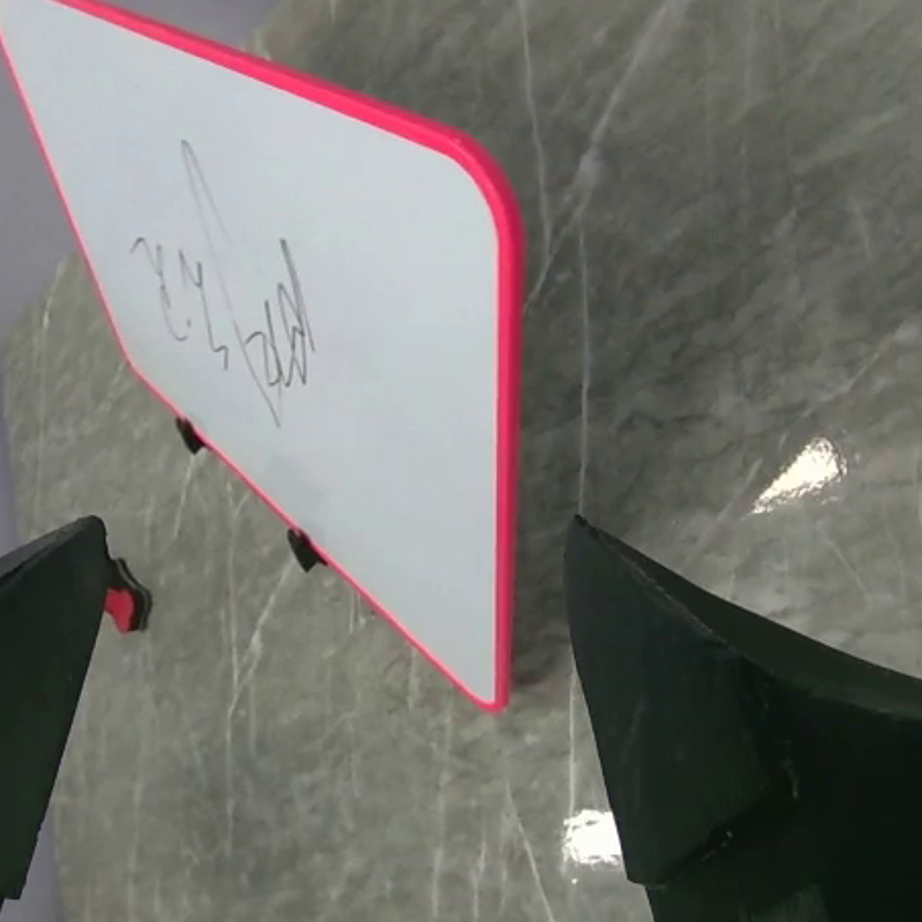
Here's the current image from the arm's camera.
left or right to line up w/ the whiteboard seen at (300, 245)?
left
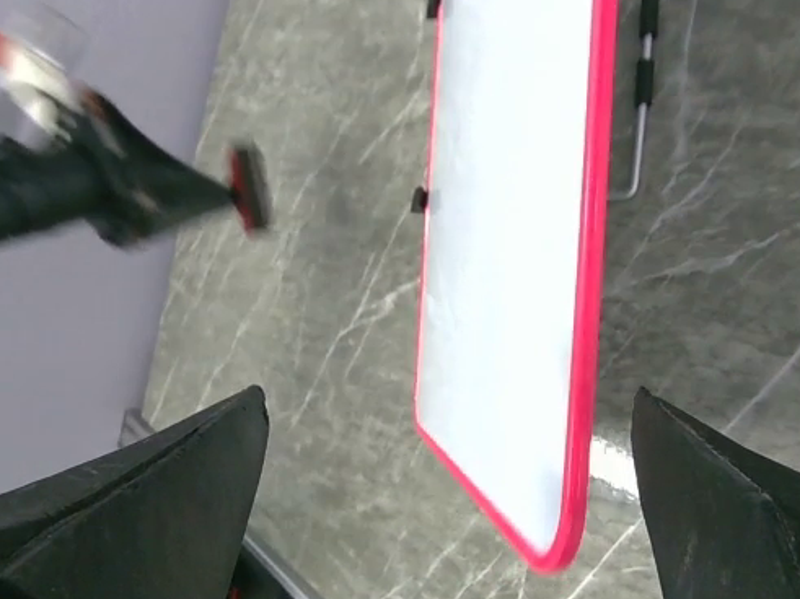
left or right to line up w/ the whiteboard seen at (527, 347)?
right
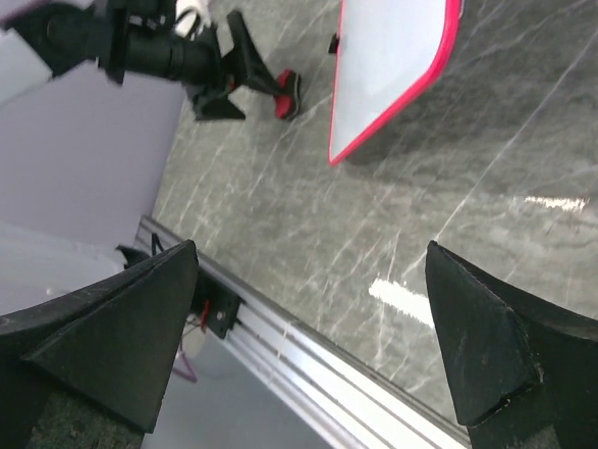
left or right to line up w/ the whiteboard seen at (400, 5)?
right
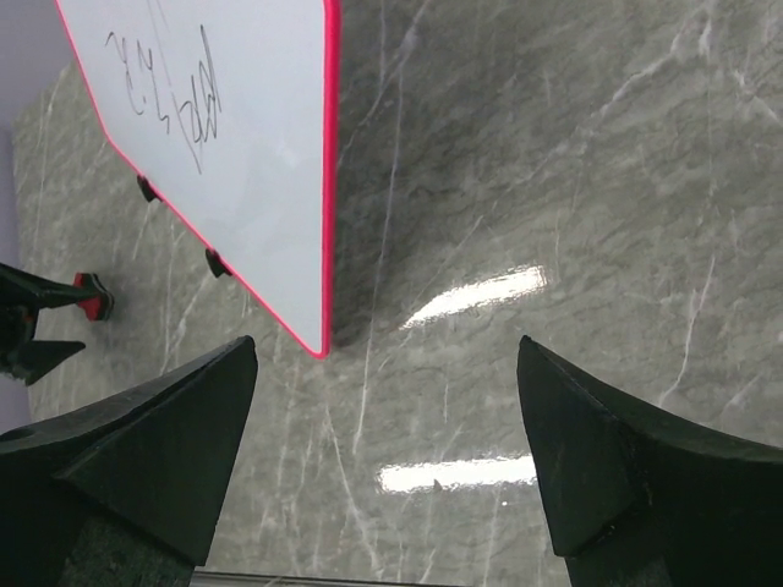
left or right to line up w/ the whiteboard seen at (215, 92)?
left
